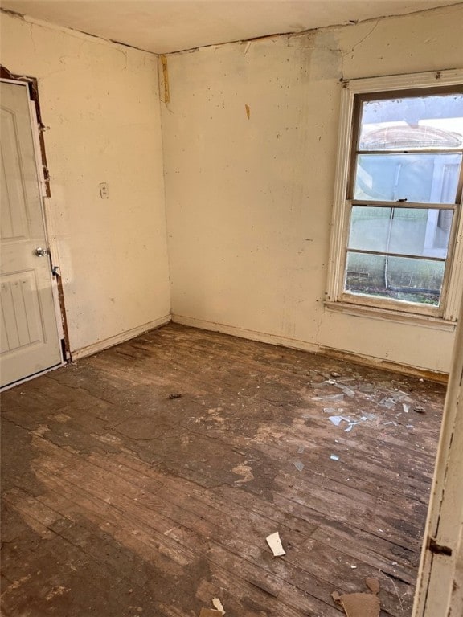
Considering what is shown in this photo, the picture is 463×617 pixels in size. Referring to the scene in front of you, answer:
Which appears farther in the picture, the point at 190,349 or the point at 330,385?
the point at 190,349

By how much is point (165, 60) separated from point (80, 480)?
3.71 m

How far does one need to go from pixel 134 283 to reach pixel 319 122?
88.7 inches

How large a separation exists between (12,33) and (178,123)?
1.56 metres

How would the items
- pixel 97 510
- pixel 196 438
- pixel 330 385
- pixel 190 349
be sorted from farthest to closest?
pixel 190 349 → pixel 330 385 → pixel 196 438 → pixel 97 510

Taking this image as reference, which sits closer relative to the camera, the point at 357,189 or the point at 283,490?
the point at 283,490

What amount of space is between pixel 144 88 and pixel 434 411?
146 inches

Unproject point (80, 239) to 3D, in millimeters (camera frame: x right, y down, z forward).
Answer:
(-1296, -591, 3555)

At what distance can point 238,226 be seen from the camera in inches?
156

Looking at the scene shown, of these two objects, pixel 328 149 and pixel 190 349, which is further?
pixel 190 349

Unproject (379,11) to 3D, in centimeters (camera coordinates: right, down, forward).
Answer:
(100, -201, 279)

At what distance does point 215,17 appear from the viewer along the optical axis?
2.94m

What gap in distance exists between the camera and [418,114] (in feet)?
9.77

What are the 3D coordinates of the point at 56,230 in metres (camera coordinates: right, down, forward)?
(-1.41, -0.63, 3.34)

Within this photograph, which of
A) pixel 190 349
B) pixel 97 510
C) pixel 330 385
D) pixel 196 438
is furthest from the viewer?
pixel 190 349

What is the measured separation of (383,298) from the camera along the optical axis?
3.43 m

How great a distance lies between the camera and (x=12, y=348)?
3.17 m

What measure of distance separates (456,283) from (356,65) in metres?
1.77

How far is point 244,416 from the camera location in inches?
112

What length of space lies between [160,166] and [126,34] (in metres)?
1.19

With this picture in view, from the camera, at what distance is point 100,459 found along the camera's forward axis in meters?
2.40

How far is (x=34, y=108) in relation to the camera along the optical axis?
9.96 feet

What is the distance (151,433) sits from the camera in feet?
8.73
